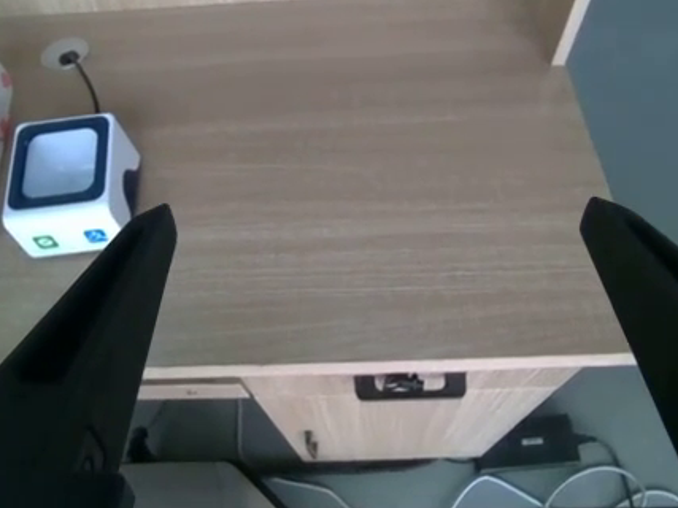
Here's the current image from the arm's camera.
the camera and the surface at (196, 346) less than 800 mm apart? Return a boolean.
True
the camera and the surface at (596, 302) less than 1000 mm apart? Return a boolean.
True
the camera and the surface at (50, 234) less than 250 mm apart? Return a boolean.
False
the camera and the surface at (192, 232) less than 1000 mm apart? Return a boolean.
True
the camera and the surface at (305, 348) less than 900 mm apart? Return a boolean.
True
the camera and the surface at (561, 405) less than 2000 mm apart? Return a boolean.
True
